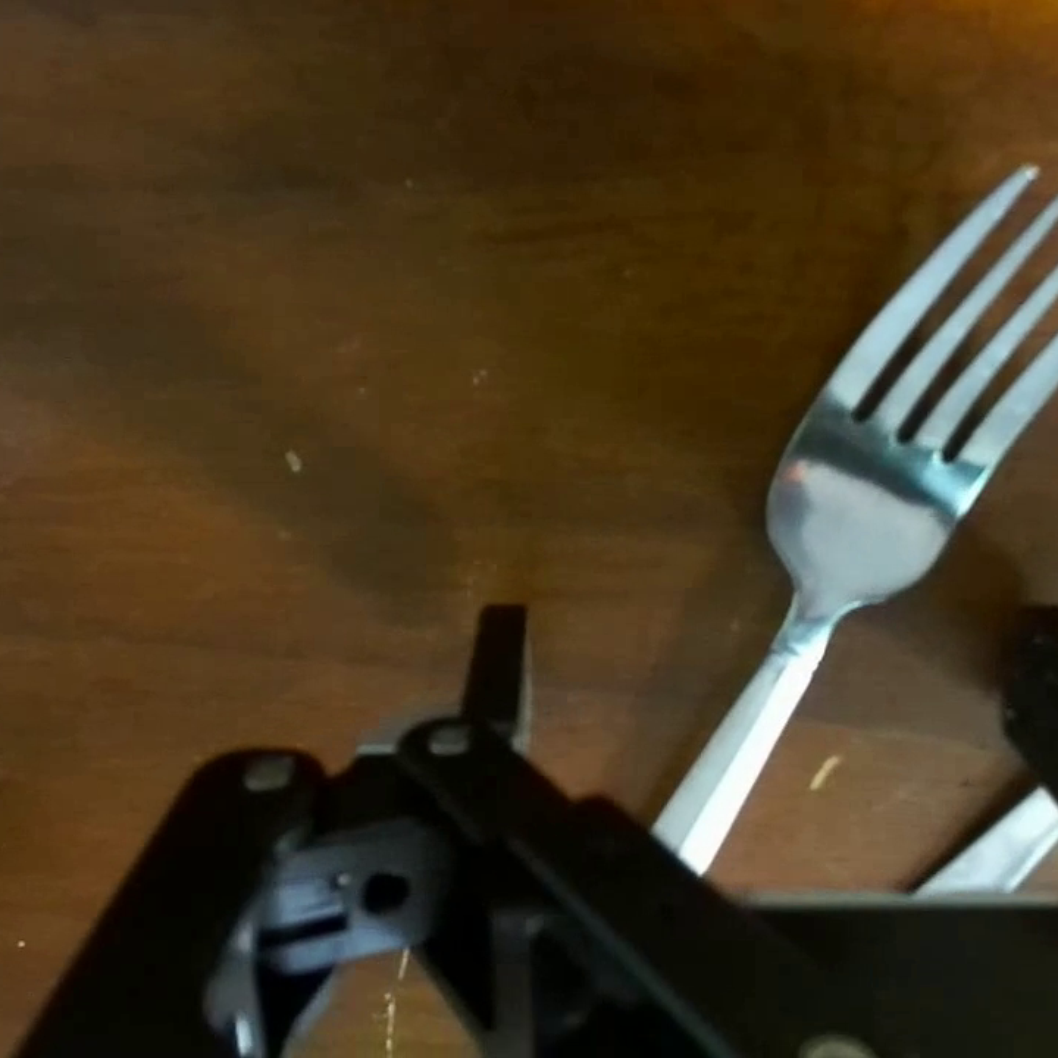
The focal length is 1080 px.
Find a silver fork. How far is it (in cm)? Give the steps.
Pixel: (877, 482)
Opposite edges: (788, 446), (936, 556)
Apparent size = sqrt((936 - 788)**2 + (556 - 446)**2) = 184 px
Real size ~ 2.8 cm
Distance = focal length * real size / apparent size = 1080 * 2.8 / 184 = 16.4 cm
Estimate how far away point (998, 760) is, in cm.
17.7
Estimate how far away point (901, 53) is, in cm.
14.4
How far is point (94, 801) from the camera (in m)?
0.19
